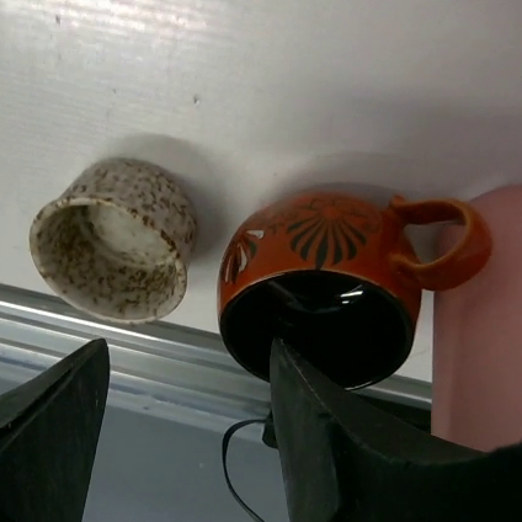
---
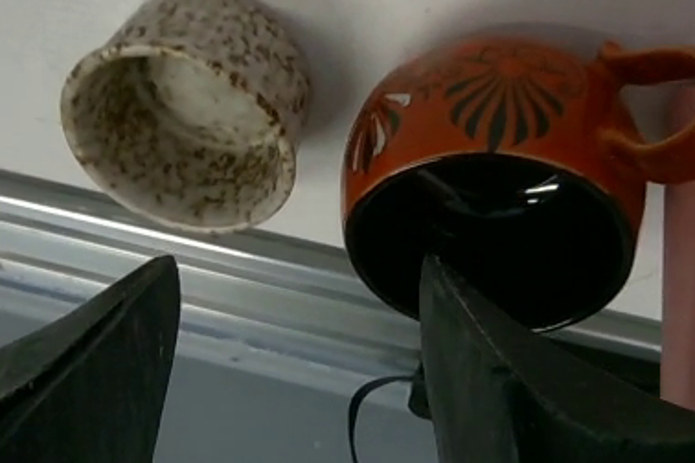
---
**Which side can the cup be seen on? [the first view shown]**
left

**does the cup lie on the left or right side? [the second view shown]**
left

